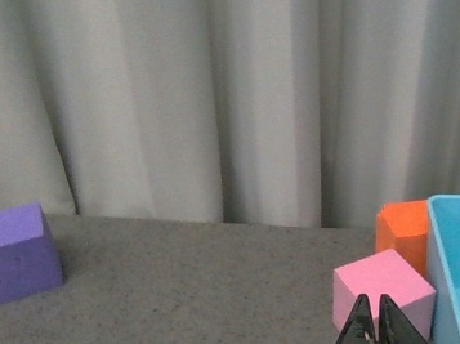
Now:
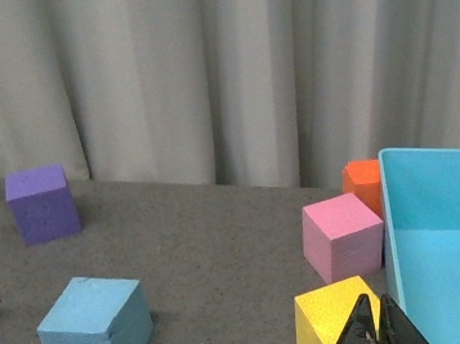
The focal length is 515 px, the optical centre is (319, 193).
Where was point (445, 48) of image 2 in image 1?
out of view
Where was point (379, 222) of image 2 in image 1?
[429, 290]
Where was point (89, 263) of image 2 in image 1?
[71, 330]
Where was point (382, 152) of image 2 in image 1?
[431, 200]
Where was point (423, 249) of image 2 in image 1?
out of view
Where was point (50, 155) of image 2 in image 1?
[29, 186]
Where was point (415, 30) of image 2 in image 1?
out of view
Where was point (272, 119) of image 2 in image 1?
[292, 149]
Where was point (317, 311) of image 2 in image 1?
out of view
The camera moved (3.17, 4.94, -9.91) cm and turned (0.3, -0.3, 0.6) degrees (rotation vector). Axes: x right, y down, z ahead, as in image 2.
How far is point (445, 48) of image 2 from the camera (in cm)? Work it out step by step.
Match in image 1: out of view, so can't triangulate
Depth by eye ≈ 62.6 cm
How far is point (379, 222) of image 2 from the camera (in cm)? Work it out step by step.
Match in image 1: (429, 290)
Lens distortion: small
Corrected for the turn = (429, 290) rotated by (-0.3, 0.3, -0.6) degrees = (433, 292)
Disparity in y = 292 − 222 = 70 px
Pixels from centre = 292 − 193 = 99 px
Depth = (focal length × move down − pixels from centre × move ahead) ÷ disparity = (515 × 4.94 − 99 × (-9.91)) ÷ 70 = (2544.1 − (-981.09)) ÷ 70 = 3525.19 ÷ 70 = 50.4 cm
